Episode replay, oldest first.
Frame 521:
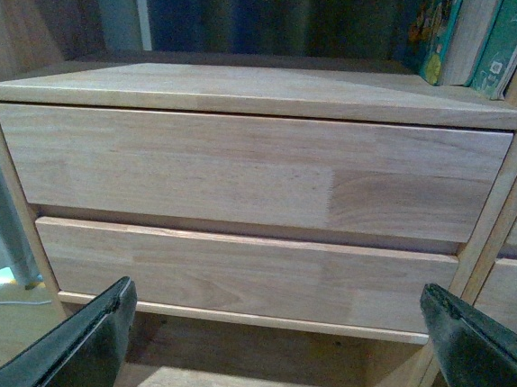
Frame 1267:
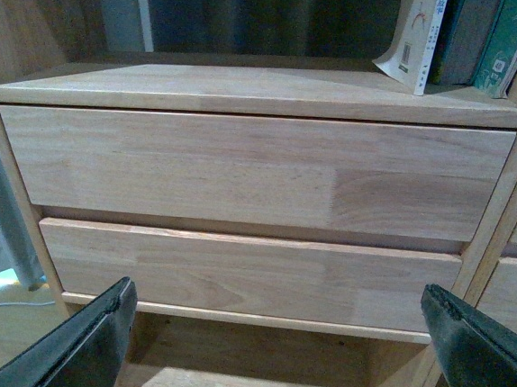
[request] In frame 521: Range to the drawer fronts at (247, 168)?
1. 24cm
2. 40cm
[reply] 2
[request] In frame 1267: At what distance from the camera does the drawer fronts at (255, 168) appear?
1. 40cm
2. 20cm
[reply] 1
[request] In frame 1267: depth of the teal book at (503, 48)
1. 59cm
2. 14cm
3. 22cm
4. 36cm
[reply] 4
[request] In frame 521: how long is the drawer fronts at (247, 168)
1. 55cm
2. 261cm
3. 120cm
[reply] 1
